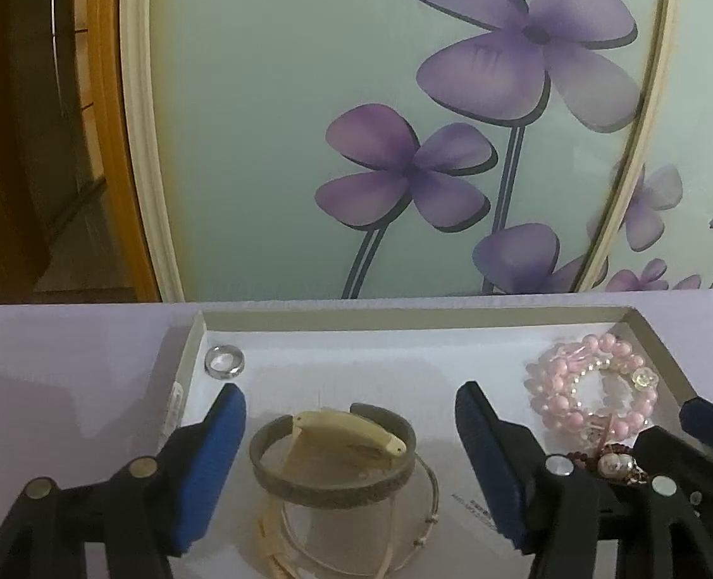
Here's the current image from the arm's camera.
Tell me the distance from the camera to the point at (83, 105).
Answer: ~171.2 centimetres
Tell me the distance from the camera to the point at (329, 98).
Answer: ~46.7 centimetres
Tell me the distance from the camera to the point at (548, 182).
Answer: ~58.6 centimetres
Tell me the distance from the camera to the point at (377, 274).
Answer: ~66.3 centimetres
